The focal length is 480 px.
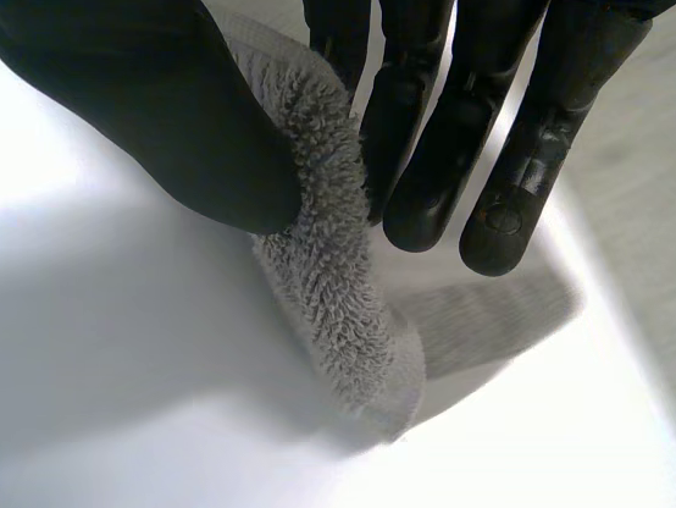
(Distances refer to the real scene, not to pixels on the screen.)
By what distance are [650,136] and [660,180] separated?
0.173ft

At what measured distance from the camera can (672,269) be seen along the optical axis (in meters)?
0.558

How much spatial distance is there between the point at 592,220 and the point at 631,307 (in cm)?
11.8

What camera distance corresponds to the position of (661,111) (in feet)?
1.790

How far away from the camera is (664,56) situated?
0.538m

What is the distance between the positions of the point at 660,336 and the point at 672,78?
301 millimetres

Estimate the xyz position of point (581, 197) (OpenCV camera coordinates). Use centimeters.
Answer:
(31.3, -7.3, 61.2)

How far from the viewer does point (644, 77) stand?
0.552m

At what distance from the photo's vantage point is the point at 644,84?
55.3cm

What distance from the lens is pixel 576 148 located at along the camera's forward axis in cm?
60.9

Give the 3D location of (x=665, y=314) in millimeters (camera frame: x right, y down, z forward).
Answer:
(395, 73, 568)

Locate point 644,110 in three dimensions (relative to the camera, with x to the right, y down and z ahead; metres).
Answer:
(0.360, -0.168, 0.556)

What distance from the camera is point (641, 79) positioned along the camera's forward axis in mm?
555

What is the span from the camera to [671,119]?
0.540m

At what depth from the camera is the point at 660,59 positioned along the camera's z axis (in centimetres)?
54.1
